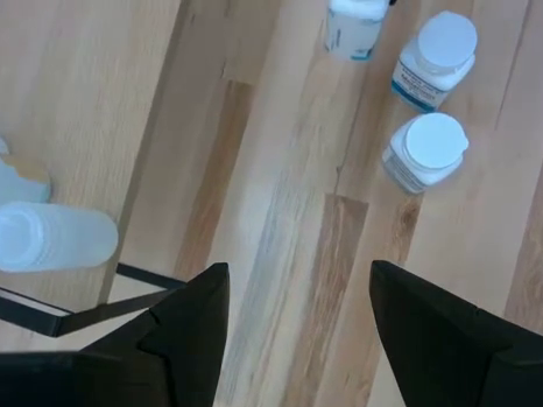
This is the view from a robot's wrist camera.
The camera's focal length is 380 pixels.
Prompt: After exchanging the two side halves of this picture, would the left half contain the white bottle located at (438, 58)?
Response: yes

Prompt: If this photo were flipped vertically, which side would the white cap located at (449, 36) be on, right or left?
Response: right

